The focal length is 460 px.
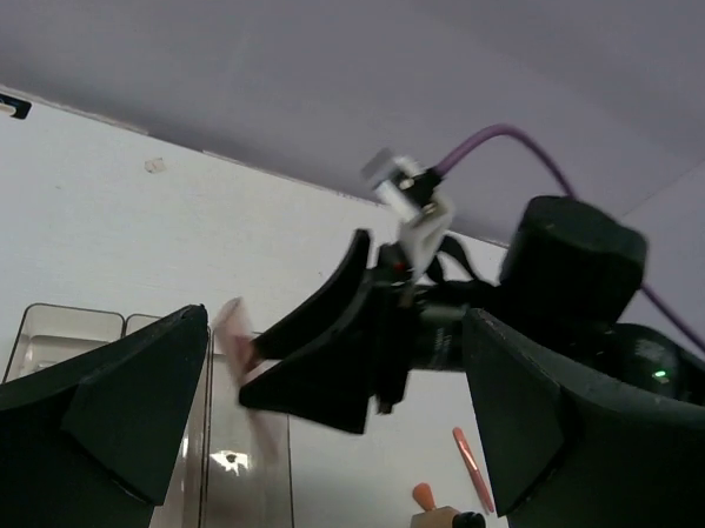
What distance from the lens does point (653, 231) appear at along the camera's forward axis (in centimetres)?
89.5

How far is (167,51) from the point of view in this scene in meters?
0.568

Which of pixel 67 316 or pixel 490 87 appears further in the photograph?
pixel 490 87

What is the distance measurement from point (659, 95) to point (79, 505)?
0.871 meters

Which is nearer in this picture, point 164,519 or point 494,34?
point 164,519

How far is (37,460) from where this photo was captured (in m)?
0.070

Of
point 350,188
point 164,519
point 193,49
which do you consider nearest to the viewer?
point 164,519

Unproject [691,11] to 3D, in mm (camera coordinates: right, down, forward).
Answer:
(443, -330, 602)

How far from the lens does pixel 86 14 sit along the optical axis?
522 mm

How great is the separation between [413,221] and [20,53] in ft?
1.859

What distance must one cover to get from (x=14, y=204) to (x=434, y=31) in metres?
0.532

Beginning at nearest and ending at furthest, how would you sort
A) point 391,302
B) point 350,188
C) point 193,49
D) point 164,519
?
point 391,302 < point 164,519 < point 193,49 < point 350,188

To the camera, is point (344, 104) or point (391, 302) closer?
point (391, 302)

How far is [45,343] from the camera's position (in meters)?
0.430

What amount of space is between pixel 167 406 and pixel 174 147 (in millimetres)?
603

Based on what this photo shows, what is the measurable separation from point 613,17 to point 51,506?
742 millimetres

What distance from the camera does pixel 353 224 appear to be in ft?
2.467

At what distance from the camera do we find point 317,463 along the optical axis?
1.640ft

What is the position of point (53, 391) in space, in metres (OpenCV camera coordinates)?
(-0.052, 0.022, 0.079)

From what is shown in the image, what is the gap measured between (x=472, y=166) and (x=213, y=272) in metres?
0.473

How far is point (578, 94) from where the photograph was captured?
69.0cm

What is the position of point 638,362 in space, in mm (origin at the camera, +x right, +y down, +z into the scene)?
(164, 57, 263)

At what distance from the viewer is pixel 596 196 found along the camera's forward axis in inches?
35.31
